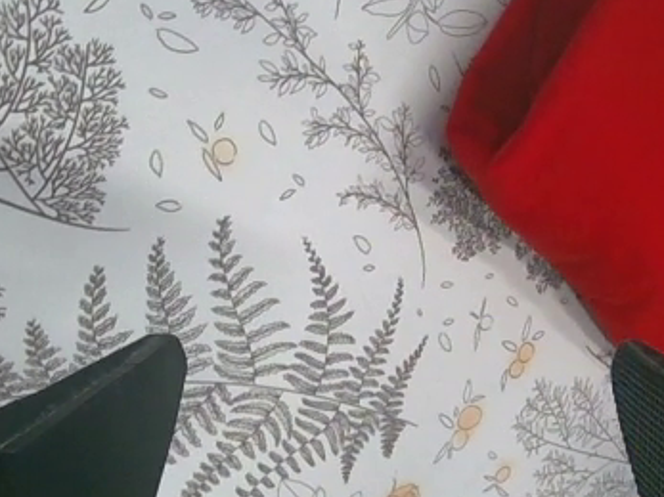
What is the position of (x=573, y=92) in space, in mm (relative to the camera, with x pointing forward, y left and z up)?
(224, -74, 48)

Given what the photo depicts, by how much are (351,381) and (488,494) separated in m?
0.106

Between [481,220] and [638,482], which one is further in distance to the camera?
[481,220]

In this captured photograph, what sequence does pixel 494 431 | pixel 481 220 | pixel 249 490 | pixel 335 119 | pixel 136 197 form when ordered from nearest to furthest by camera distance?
pixel 136 197 → pixel 335 119 → pixel 249 490 → pixel 481 220 → pixel 494 431

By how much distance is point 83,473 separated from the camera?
108mm

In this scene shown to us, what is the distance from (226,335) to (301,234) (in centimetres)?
3.8

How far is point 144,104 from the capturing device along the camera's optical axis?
0.198 m

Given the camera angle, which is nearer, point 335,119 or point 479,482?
point 335,119

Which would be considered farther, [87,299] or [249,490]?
[249,490]

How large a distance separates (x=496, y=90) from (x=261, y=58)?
0.079 metres

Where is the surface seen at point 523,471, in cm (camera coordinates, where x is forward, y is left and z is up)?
(33.2, -8.7, -10.1)

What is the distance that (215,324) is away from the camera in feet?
0.743

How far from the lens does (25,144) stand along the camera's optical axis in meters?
0.186

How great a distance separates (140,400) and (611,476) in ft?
1.035

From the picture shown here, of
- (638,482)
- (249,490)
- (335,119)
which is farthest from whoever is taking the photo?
(249,490)

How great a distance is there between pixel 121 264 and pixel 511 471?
205 millimetres

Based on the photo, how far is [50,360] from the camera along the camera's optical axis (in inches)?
8.00

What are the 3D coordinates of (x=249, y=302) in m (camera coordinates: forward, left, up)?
(0.231, 0.024, -0.017)

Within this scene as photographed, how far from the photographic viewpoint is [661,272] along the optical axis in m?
0.277

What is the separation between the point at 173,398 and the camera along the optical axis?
149 mm

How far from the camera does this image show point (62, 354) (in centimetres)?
20.4

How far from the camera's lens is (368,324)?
0.846 feet
